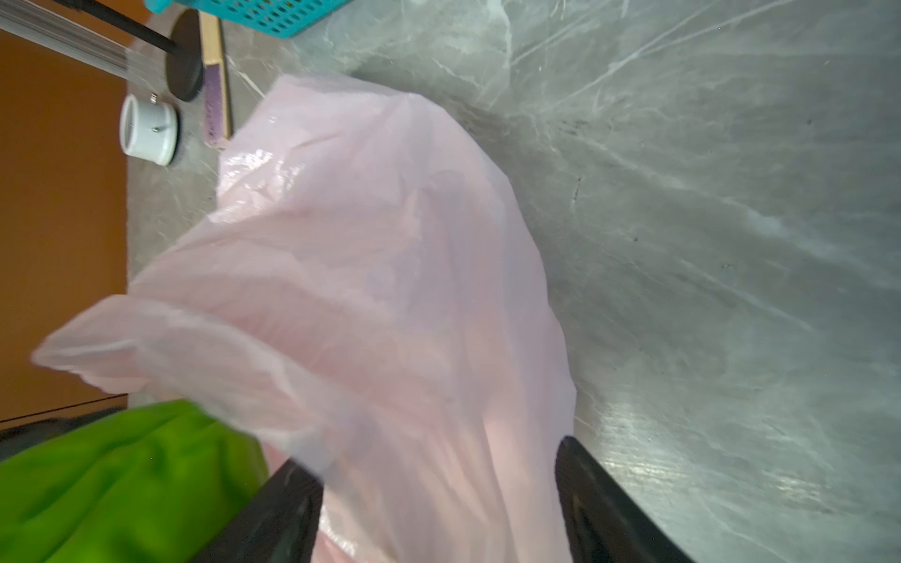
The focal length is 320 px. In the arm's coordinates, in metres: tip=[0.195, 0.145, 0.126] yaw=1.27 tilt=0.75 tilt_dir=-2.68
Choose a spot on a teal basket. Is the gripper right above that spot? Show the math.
Teal basket: pixel (286, 24)
Where the gripper would land: (539, 368)
Gap right in the image ≈ -0.228 m
Gap up in the image ≈ 0.286 m
Image right, in the arm's axes = (cos(yaw), sin(yaw)) = (cos(1.27), sin(1.27)) = (0.296, 0.955)
Image up, in the arm's axes = (-sin(yaw), cos(yaw)) = (-0.955, 0.296)
Move = gap right × image right + gap up × image up = -0.228 × (0.296, 0.955) + 0.286 × (-0.955, 0.296) = (-0.341, -0.133) m
New position = tip + move = (0.195, 0.145) + (-0.341, -0.133) = (-0.146, 0.012) m
Length of the move = √((-0.341)² + (-0.133)²) = 0.366 m
Lined up (within 0.02 m)? 0.366 ≥ 0.02, so no
